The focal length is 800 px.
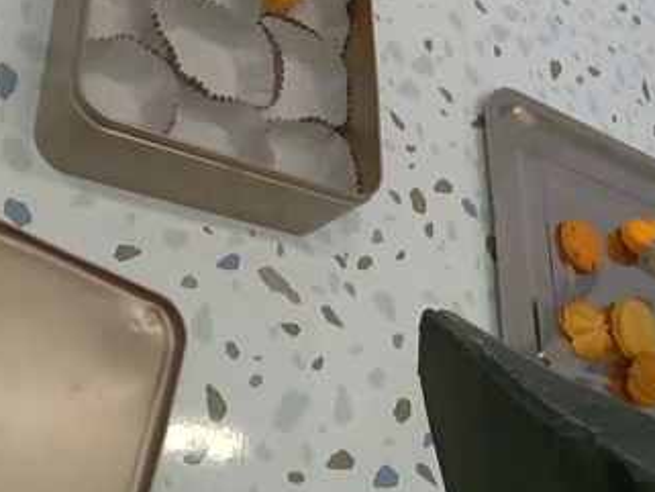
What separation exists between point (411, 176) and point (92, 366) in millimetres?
270

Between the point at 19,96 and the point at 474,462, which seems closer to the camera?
the point at 474,462

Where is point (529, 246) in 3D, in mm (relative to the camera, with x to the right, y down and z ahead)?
(147, -1, 609)

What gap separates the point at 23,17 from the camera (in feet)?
1.343

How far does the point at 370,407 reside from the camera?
1.541 ft

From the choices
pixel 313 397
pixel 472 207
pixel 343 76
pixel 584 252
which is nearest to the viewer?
pixel 313 397

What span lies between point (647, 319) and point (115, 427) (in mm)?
441

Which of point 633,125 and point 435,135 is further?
point 633,125

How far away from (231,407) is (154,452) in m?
0.051

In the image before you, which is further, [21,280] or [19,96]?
[19,96]

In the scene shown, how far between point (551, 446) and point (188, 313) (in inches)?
13.20

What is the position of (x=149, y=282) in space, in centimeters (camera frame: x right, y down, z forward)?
(-9.2, 1.9, 40.8)

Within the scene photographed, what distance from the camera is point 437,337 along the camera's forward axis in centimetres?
14.1

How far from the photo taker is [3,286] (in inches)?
14.07

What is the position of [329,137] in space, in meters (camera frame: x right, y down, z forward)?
(0.000, -0.066, 0.483)

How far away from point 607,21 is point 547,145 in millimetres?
218

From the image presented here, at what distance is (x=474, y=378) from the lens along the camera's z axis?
0.122 m

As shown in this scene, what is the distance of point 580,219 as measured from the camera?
2.137 ft

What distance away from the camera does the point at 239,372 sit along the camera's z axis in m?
0.424

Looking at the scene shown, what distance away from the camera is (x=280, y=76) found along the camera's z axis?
18.66 inches

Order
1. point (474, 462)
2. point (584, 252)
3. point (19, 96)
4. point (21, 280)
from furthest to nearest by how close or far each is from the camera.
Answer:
point (584, 252), point (19, 96), point (21, 280), point (474, 462)

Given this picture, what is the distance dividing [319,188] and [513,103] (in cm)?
28.3

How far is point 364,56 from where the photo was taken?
492 millimetres
